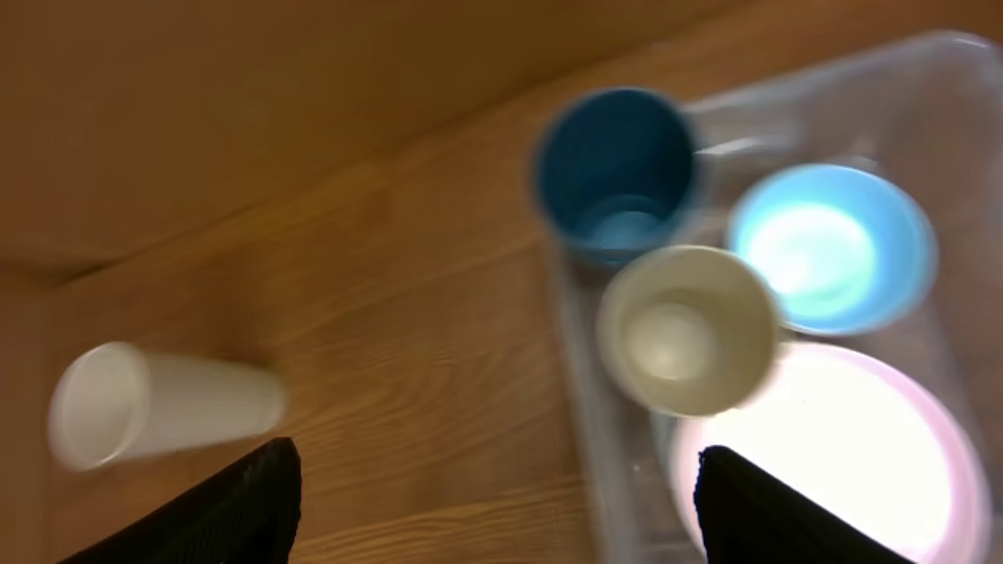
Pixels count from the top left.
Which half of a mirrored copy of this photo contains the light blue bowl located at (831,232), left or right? left
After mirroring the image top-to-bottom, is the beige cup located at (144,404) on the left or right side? left
